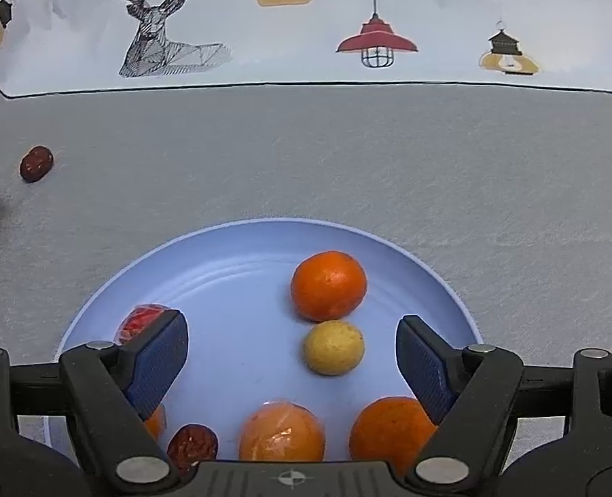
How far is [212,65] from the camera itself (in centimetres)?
49.8

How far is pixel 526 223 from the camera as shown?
31.1 centimetres

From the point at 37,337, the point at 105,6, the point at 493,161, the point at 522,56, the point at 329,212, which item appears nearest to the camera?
the point at 37,337

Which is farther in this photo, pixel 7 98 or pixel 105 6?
pixel 105 6

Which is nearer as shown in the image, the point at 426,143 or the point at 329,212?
the point at 329,212

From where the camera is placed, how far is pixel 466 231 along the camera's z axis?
1.021 ft

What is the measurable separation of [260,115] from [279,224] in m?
0.174

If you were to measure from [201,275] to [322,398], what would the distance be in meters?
0.101

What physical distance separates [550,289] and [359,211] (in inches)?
5.23

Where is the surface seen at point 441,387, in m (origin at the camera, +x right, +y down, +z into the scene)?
(0.029, 0.030, 0.103)

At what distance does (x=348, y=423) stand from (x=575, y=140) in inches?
11.97

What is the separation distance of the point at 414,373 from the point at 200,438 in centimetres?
11.5

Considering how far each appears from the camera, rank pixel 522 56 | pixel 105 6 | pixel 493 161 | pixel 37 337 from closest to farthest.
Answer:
pixel 37 337 < pixel 493 161 < pixel 522 56 < pixel 105 6

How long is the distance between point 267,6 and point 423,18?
0.172 metres

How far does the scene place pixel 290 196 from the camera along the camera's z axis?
0.349m

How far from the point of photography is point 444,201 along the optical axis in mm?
332

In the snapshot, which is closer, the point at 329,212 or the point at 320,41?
the point at 329,212

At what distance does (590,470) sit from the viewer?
0.180ft

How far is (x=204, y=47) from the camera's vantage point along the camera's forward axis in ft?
1.698

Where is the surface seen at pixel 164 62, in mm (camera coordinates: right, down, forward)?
(-153, -200, 509)

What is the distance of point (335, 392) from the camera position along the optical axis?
9.22 inches

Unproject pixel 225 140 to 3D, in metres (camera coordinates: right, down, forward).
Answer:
(-0.066, -0.087, 0.404)

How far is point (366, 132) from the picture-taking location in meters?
0.399
